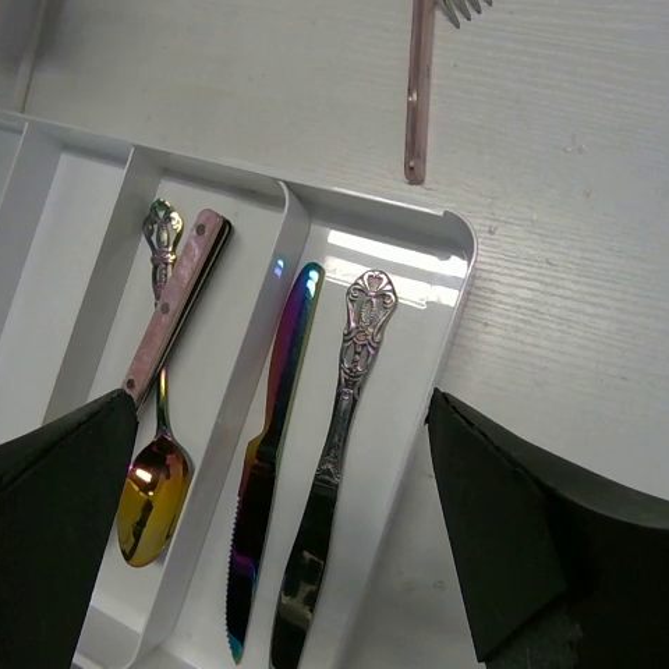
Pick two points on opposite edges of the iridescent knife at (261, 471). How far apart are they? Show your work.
Actual size ≈ 20.3 cm
Edge pixels: (227, 632), (306, 265)
Size in pixels = √((306 - 227)² + (632 - 265)²) = 375 px
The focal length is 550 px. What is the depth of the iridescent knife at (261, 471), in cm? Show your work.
Distance = focal length · actual size / size in pixels = 550 · 20.3 / 375 = 29.8 cm
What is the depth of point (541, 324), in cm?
26.6
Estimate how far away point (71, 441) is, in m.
0.108
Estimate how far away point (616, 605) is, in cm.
6.1
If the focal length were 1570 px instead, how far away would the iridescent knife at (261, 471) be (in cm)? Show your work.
Distance = focal length · actual size / size in pixels = 1570 · 20.3 / 375 = 85.0 cm
